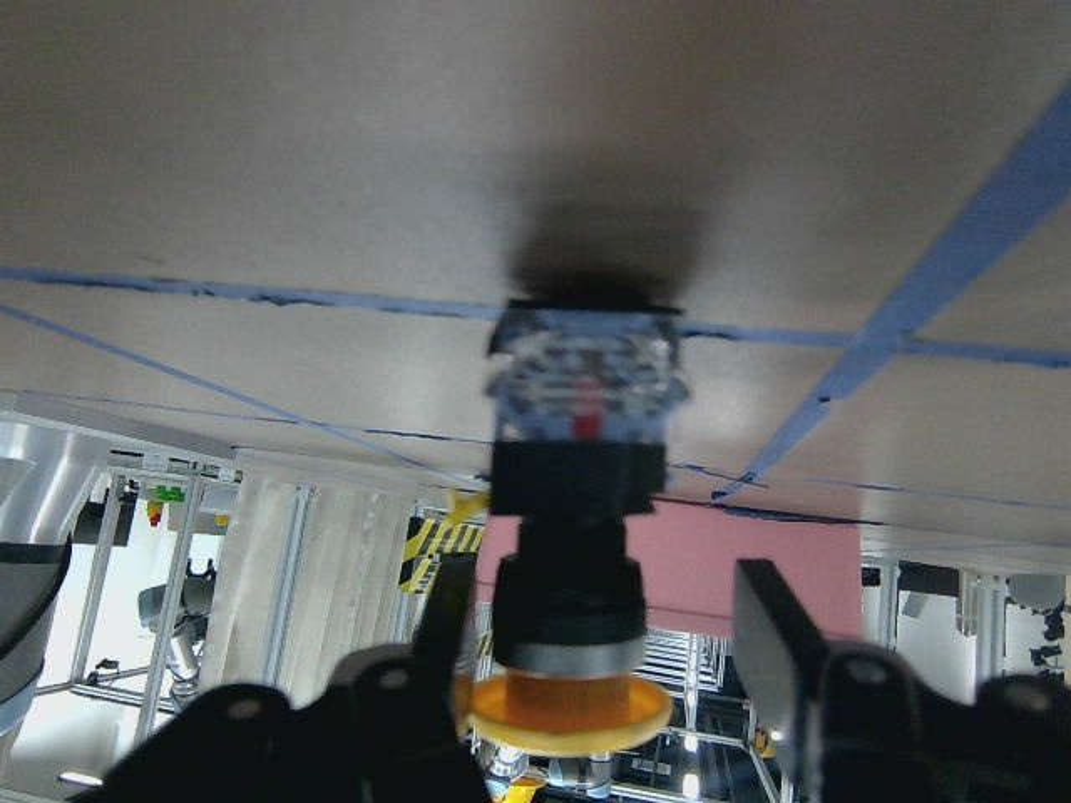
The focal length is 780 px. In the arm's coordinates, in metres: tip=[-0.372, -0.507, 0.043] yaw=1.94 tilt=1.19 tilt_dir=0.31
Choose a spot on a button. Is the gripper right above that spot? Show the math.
Button: pixel (578, 501)
Going straight down, the gripper lands at: (637, 326)
Gap right in the picture: about -0.008 m
Gap up in the picture: about 0.016 m, ignoring height (the point only appears below the landing spot because of the viewpoint)
Picture right, in the arm's axes = (cos(yaw), sin(yaw)) = (cos(1.94), sin(1.94)) = (-0.361, 0.933)
Picture up, in the arm's axes = (-sin(yaw), cos(yaw)) = (-0.933, -0.361)
Move = gap right * picture right + gap up * picture up = -0.008 * (-0.361, 0.933) + 0.016 * (-0.933, -0.361) = (-0.012, -0.013) m
New position = tip + move = (-0.372, -0.507) + (-0.012, -0.013) = (-0.384, -0.520) m
Length of the move = sqrt((-0.012)^2 + (-0.013)^2) = 0.018 m
Lined up (within 0.02 m)? 0.018 < 0.02, so yes
